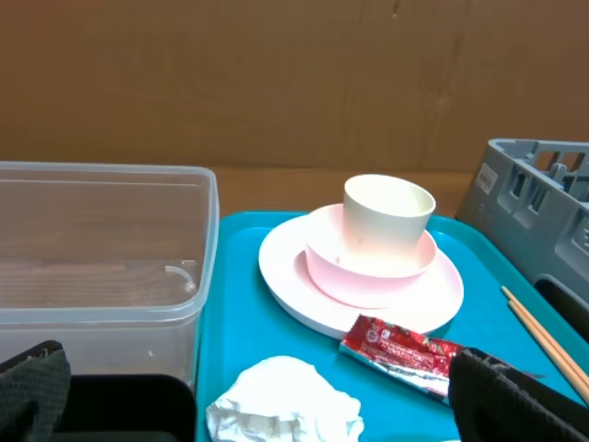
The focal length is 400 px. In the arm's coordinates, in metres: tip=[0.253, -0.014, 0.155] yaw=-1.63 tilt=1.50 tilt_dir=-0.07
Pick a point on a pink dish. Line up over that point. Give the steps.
Pink dish: pixel (368, 278)
Going straight down, the gripper lands: below the image
Offset right in the image: about 0.094 m
Offset up in the image: about 0.187 m
Image right, in the arm's axes = (cos(yaw), sin(yaw)) = (cos(-1.63), sin(-1.63)) = (-0.059, -0.998)
Image up, in the arm's axes = (-sin(yaw), cos(yaw)) = (0.998, -0.059)
Move = offset right * image right + offset up * image up = 0.094 * (-0.059, -0.998) + 0.187 * (0.998, -0.059) = (0.181, -0.105) m
Target = tip + move = (0.253, -0.014) + (0.181, -0.105) = (0.434, -0.119) m
Distance to move = sqrt(0.181^2 + (-0.105)^2) = 0.209 m
Lined up to begin with (within 0.02 m)? 0.209 >= 0.02, so no
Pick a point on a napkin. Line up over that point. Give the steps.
Napkin: pixel (285, 400)
Going straight down, the gripper lands: below the image
Offset right in the image: about 0.022 m
Offset up in the image: about 0.074 m
Image right, in the arm's axes = (cos(yaw), sin(yaw)) = (cos(-1.63), sin(-1.63)) = (-0.059, -0.998)
Image up, in the arm's axes = (-sin(yaw), cos(yaw)) = (0.998, -0.059)
Move = offset right * image right + offset up * image up = 0.022 * (-0.059, -0.998) + 0.074 * (0.998, -0.059) = (0.073, -0.026) m
Target = tip + move = (0.253, -0.014) + (0.073, -0.026) = (0.326, -0.040) m
Distance to move = sqrt(0.073^2 + (-0.026)^2) = 0.077 m
Lined up to begin with (within 0.02 m)? 0.077 >= 0.02, so no
